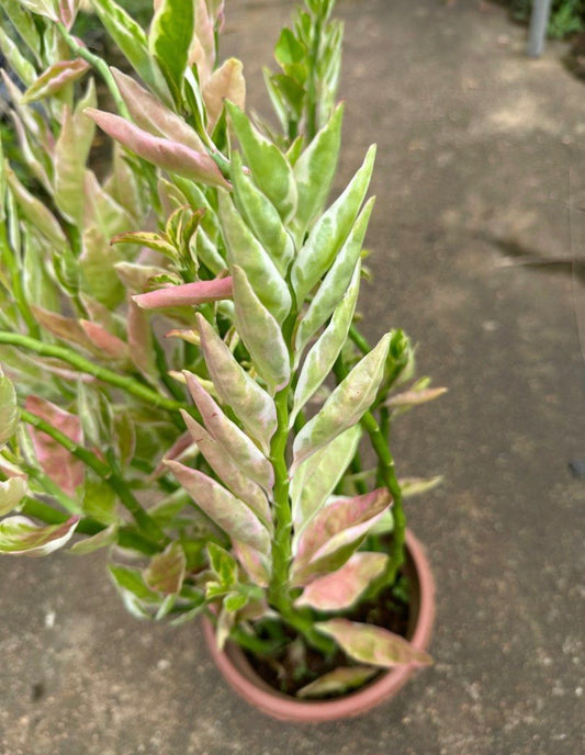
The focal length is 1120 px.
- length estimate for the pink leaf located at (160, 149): 7.4 centimeters
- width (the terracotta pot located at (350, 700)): 16.1 centimeters
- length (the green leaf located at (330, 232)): 7.9 centimeters
